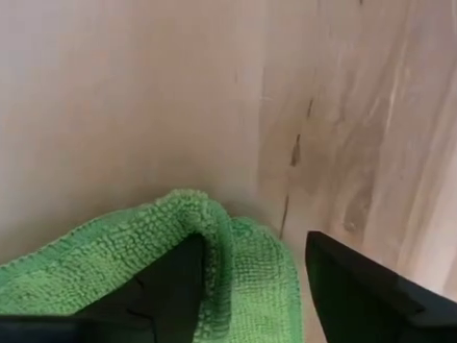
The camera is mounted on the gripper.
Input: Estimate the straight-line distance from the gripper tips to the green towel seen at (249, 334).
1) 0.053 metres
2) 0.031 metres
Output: 2)
